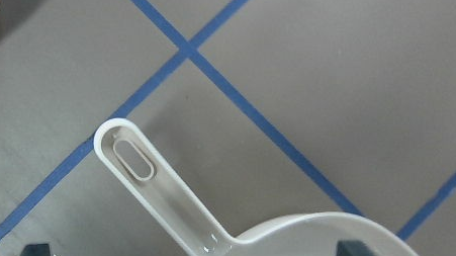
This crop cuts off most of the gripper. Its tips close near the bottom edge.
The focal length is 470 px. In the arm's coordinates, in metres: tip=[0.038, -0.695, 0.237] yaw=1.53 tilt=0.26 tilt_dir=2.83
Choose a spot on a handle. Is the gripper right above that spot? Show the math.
Handle: at (122, 147)
Spot straight below the gripper: (160, 190)
Gap right in the image: about -0.031 m
Gap up in the image: about 0.037 m
Image right, in the arm's axes = (cos(yaw), sin(yaw)) = (cos(1.53), sin(1.53)) = (0.041, 0.999)
Image up, in the arm's axes = (-sin(yaw), cos(yaw)) = (-0.999, 0.041)
Move = gap right * image right + gap up * image up = -0.031 * (0.041, 0.999) + 0.037 * (-0.999, 0.041) = (-0.038, -0.029) m
Goal = tip + move = (0.038, -0.695) + (-0.038, -0.029) = (0.000, -0.724) m
Length of the move = sqrt((-0.038)^2 + (-0.029)^2) = 0.048 m
Lined up (within 0.02 m)? 0.048 >= 0.02, so no
